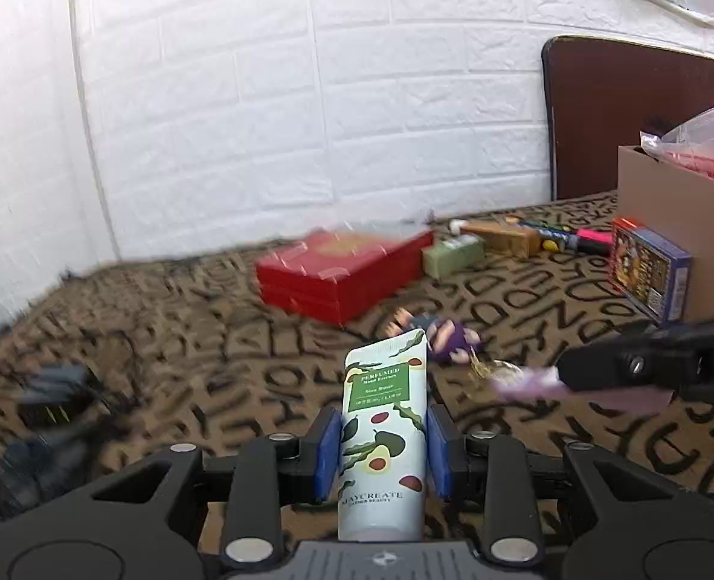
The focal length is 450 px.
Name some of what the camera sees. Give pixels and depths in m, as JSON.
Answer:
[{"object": "hand cream tube", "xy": [385, 441], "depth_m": 0.126}]

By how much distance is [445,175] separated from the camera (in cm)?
57.2

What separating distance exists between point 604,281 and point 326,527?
11.91 inches

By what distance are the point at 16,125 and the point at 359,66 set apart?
1.394 ft

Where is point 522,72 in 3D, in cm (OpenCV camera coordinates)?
(22.7, -30.9, 55.0)

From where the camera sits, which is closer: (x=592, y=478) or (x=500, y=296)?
(x=592, y=478)

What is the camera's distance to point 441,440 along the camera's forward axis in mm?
110

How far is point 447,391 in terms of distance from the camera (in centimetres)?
25.8

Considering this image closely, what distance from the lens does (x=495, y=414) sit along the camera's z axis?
231mm

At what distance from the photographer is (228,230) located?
523 millimetres

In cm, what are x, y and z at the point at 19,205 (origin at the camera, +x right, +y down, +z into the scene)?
(-41.1, -11.0, 42.9)

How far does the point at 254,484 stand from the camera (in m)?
0.08

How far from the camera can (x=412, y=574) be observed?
5.4cm

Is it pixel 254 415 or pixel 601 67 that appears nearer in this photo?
pixel 254 415

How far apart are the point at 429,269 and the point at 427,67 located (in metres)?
0.29

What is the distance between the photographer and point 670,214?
0.26m

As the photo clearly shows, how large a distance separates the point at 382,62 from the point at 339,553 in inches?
21.57

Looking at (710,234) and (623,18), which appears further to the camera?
(623,18)
